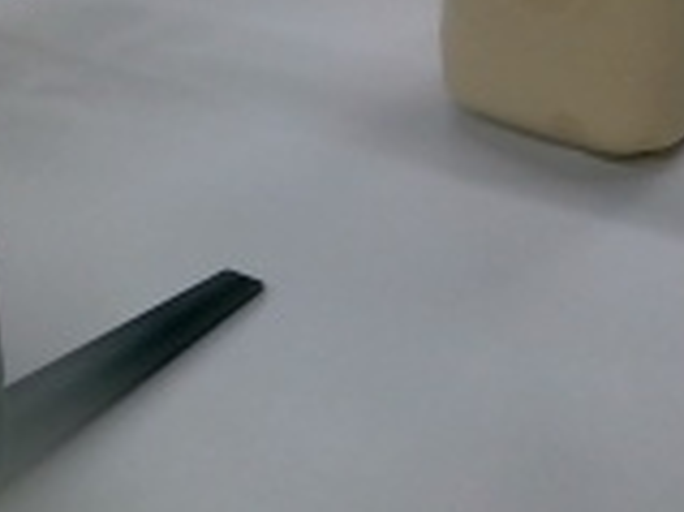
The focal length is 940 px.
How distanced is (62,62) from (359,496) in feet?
0.771

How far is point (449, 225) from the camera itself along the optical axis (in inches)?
10.18

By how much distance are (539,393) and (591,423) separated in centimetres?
1.4

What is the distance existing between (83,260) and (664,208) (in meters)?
0.161

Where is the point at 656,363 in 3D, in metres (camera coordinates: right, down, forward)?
(0.072, 0.024, 0.212)

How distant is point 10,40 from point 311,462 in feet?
0.838

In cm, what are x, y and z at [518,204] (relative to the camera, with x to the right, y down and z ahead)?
(5.0, -1.5, 26.3)

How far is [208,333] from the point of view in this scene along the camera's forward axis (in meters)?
0.231

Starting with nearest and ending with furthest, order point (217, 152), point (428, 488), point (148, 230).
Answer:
point (428, 488) → point (148, 230) → point (217, 152)

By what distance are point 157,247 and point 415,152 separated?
0.084 metres

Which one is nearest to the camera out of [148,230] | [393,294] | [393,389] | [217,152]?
[393,389]

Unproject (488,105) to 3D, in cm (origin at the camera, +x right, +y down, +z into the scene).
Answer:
(4.6, -4.7, 28.9)

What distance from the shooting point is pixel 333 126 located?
1.000 ft

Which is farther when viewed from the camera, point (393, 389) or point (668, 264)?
point (668, 264)

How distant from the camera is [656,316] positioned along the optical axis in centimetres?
22.4

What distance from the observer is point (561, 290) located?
0.767 ft

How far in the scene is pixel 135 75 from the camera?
1.130ft

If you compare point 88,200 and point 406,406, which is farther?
point 88,200

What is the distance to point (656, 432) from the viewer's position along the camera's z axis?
0.197 metres

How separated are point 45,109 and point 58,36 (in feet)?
0.205

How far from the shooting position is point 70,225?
27.2cm

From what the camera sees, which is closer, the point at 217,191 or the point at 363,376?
the point at 363,376

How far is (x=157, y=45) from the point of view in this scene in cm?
36.3
